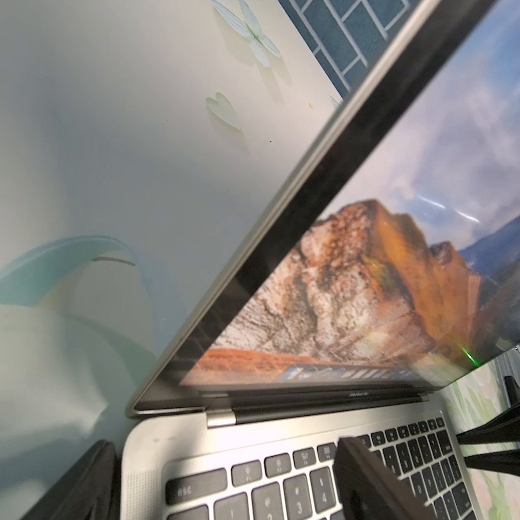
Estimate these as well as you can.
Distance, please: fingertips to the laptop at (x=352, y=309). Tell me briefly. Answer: approx 0.059 m
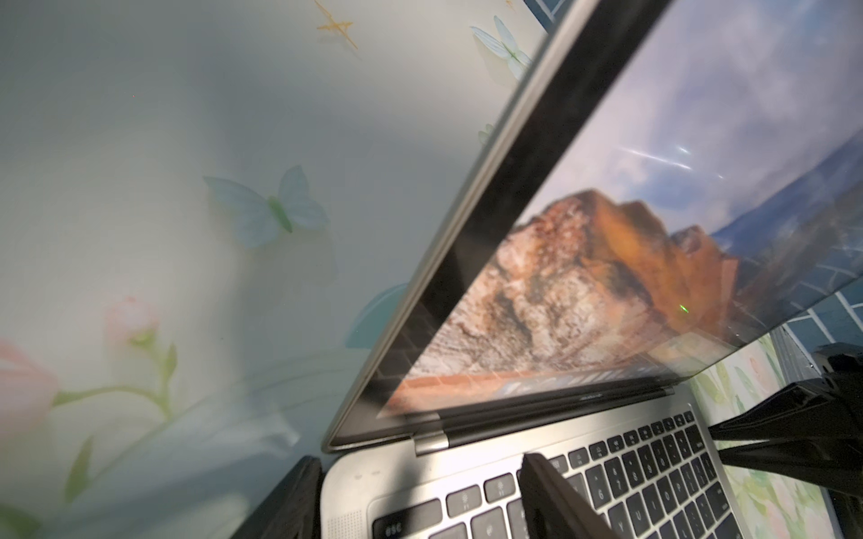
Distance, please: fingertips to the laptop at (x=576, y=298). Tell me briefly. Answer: approx 0.065 m
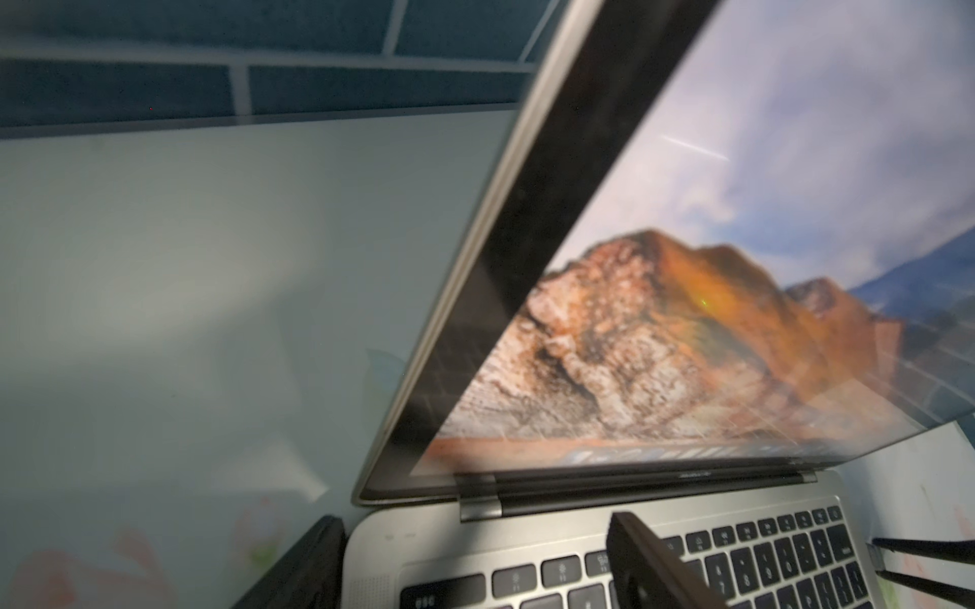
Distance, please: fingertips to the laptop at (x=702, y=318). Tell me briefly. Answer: approx 0.074 m
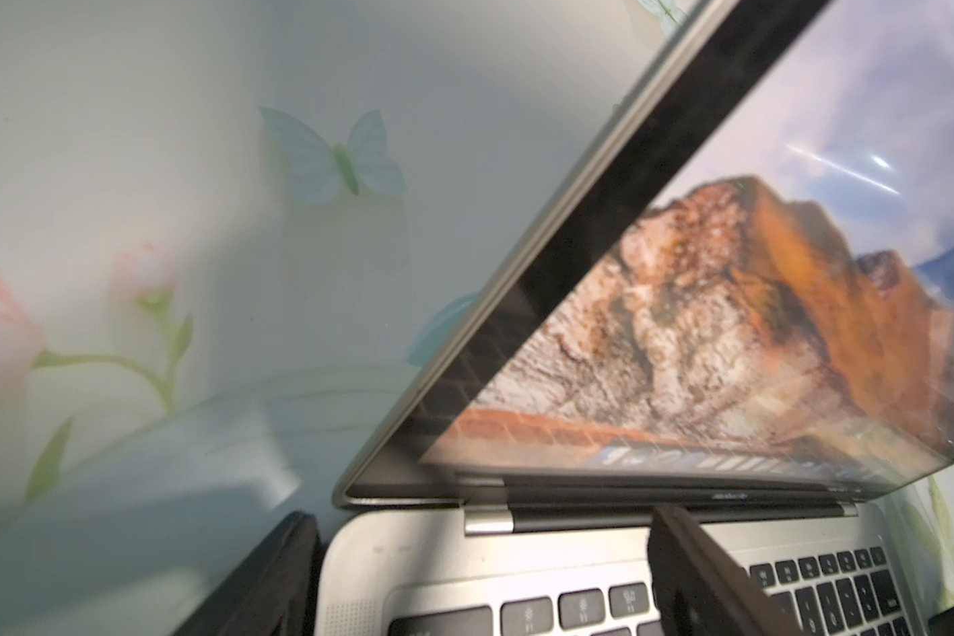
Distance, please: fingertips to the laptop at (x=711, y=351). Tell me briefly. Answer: approx 0.057 m
